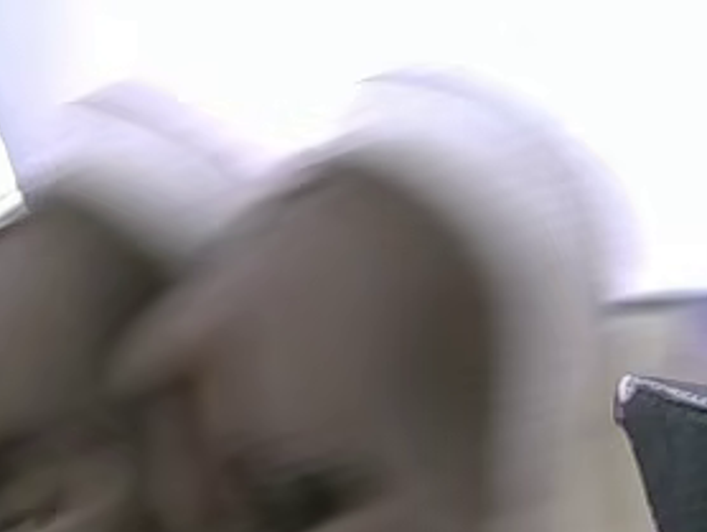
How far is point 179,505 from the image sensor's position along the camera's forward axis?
248 mm

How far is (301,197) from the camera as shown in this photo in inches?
8.93

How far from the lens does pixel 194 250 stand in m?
0.27

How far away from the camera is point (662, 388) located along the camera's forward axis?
0.328 ft

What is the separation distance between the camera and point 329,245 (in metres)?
0.22

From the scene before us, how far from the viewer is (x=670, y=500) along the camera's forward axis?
9.5cm

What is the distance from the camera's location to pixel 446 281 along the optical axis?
22.3 cm

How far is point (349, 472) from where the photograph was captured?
0.748 feet

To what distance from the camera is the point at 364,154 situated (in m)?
0.23
